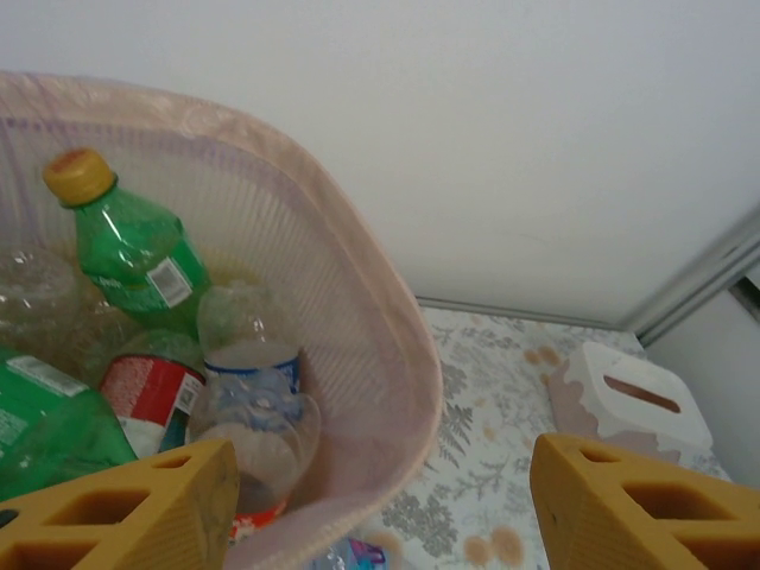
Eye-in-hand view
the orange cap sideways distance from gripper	157 mm left.
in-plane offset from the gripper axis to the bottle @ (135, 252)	141 mm left / 26 mm down.
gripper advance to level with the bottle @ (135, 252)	179 mm.
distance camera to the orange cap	239 mm.
